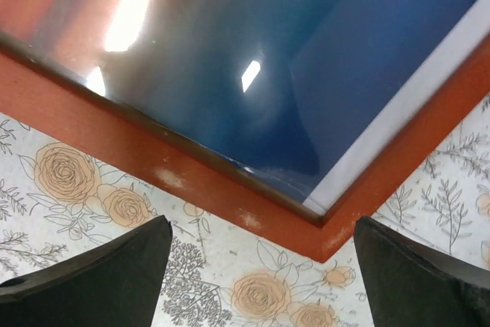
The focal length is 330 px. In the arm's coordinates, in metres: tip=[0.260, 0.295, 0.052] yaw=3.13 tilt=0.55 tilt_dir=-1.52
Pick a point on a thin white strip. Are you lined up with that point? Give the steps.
Thin white strip: at (459, 46)
Where the gripper would land: (265, 190)
Offset right in the picture ≈ 0.098 m
Offset up in the picture ≈ 0.078 m
Picture right, in the arm's axes = (cos(yaw), sin(yaw)) = (cos(3.13), sin(3.13)) = (-1.000, 0.012)
Picture up, in the arm's axes = (-sin(yaw), cos(yaw)) = (-0.012, -1.000)
Move = offset right · picture right + offset up · picture up = 0.098 · (-1.000, 0.012) + 0.078 · (-0.012, -1.000) = (-0.099, -0.077) m
Goal = tip + move = (0.260, 0.295) + (-0.099, -0.077) = (0.161, 0.218) m
Distance to move = √((-0.099)² + (-0.077)²) = 0.125 m
Lined up (within 0.02 m)? 0.125 ≥ 0.02, so no
